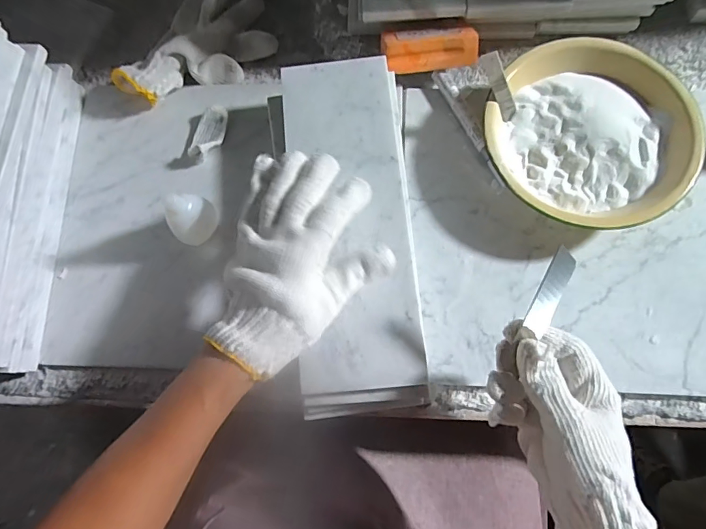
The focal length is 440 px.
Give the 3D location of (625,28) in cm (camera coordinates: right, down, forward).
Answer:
(30.7, -26.6, 49.0)

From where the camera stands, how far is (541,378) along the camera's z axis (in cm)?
29.6

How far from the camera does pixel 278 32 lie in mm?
521

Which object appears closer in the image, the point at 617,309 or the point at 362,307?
the point at 362,307

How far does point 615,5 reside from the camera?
0.459m

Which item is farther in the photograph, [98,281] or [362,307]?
[98,281]

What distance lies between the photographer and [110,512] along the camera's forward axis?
0.912 feet

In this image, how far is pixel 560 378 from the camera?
0.974 ft

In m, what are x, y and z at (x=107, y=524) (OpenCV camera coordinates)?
(-0.154, 0.163, 0.276)

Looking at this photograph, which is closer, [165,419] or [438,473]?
[165,419]

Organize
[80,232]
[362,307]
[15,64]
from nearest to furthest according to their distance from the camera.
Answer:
[362,307]
[15,64]
[80,232]

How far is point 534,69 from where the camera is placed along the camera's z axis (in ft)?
1.435

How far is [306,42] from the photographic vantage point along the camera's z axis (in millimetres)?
516

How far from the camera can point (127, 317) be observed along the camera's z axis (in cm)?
43.0

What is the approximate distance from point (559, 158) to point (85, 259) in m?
0.481

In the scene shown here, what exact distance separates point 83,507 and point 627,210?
47.8 cm

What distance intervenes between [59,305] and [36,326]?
0.086 feet

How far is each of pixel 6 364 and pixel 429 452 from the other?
0.420 metres

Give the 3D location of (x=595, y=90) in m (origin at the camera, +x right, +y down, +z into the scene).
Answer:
(0.235, -0.170, 0.423)

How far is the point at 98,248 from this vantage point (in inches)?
17.56

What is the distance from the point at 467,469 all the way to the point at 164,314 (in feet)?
1.159

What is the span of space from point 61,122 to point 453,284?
0.440m

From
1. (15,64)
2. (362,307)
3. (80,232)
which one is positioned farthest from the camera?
(80,232)
